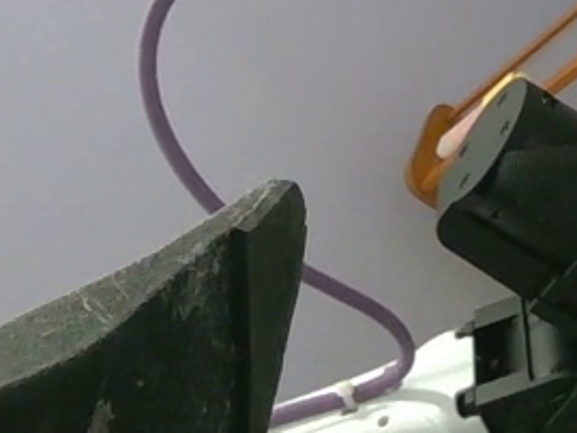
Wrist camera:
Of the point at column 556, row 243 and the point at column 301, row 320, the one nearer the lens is the point at column 556, row 243.
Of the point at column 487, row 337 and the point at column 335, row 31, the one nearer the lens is the point at column 487, row 337.
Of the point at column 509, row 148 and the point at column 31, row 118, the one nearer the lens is the point at column 509, row 148.
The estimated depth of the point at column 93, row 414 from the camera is 9 cm.
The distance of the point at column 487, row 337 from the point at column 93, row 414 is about 33 cm.
